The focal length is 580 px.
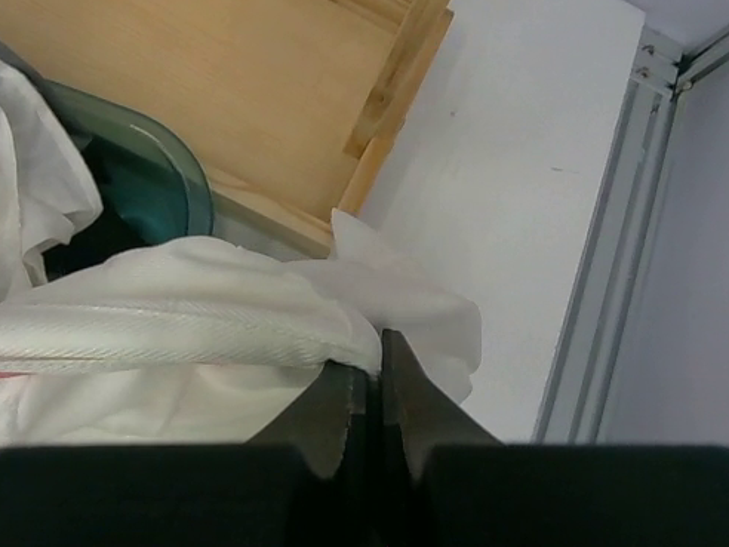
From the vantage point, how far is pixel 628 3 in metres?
0.598

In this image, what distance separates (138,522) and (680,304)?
585mm

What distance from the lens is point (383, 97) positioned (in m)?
0.391

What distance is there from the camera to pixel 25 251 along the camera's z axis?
29.4 centimetres

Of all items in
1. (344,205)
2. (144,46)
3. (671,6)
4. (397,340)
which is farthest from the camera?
(671,6)

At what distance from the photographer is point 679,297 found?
0.535m

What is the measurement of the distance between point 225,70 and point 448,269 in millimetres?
253

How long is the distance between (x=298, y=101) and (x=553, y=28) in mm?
276

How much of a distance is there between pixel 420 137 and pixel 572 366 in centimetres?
25.2

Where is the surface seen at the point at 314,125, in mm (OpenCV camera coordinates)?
(-42, -127, 496)

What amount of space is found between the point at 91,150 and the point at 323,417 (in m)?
0.396

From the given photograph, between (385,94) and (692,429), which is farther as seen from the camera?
(692,429)

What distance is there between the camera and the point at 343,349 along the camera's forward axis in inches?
4.89

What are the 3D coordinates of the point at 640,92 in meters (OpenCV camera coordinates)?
(0.294, -0.192, 0.602)

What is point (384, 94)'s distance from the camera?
38.8 cm

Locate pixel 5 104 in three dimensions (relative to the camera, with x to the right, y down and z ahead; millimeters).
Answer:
(-196, -92, 319)

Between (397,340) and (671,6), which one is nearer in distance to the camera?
(397,340)

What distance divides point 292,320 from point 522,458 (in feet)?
0.333

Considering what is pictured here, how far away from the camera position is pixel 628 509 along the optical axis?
0.103ft

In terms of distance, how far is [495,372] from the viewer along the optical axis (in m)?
0.495

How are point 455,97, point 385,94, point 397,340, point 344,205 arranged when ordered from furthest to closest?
point 455,97, point 344,205, point 385,94, point 397,340

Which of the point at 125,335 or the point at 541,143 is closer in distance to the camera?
the point at 125,335

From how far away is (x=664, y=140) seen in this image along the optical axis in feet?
1.998
